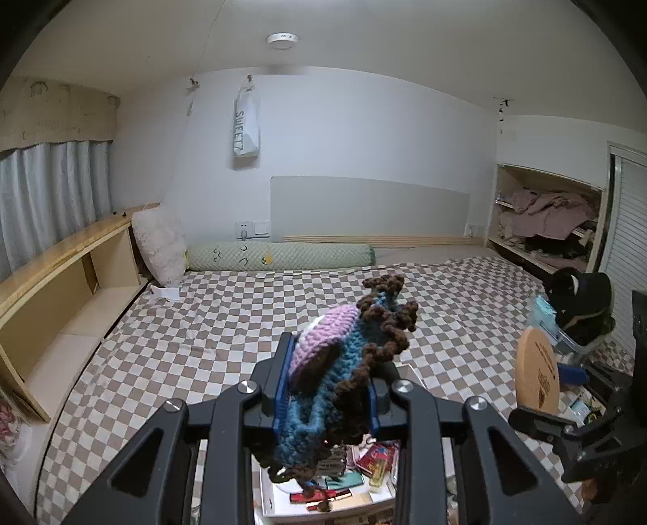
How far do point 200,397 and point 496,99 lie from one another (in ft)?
6.918

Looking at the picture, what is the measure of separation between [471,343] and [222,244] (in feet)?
3.591

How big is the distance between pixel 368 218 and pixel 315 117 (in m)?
0.580

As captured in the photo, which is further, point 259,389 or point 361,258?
point 361,258

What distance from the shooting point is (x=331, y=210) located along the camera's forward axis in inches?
47.18

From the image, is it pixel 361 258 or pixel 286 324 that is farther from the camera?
pixel 361 258

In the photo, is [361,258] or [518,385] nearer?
[518,385]

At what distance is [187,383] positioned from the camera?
1.684ft

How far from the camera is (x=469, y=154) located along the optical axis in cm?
116.1

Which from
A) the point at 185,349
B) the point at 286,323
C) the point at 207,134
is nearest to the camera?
the point at 185,349

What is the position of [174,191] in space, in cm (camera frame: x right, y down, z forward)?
(-71.4, -41.8, 100.8)

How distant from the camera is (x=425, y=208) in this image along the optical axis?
50.16 inches

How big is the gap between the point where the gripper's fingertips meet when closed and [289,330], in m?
0.633

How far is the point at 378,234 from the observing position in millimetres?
1301

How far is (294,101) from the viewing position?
36.58 inches

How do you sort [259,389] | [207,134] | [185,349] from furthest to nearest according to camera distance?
[207,134] > [185,349] > [259,389]

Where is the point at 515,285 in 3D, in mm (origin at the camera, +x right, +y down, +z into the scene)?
(986, 44, 973)

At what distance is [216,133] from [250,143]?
0.721 ft

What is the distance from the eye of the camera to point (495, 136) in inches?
44.20

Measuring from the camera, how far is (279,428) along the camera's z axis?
0.067 meters

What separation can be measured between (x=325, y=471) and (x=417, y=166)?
4.406 feet

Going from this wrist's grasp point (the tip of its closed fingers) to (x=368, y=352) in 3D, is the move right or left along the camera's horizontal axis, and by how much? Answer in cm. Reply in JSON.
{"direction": "right", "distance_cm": 1.8}

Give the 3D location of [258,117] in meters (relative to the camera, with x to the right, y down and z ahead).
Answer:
(-0.278, -0.708, 0.912)

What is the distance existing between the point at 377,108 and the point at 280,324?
1.080m

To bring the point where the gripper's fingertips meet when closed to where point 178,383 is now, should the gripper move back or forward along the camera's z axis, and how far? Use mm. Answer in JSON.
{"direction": "forward", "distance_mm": 376}

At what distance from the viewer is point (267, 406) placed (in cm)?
6.9

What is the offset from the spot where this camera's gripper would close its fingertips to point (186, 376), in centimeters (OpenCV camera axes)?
(-34.6, 22.2, 40.1)
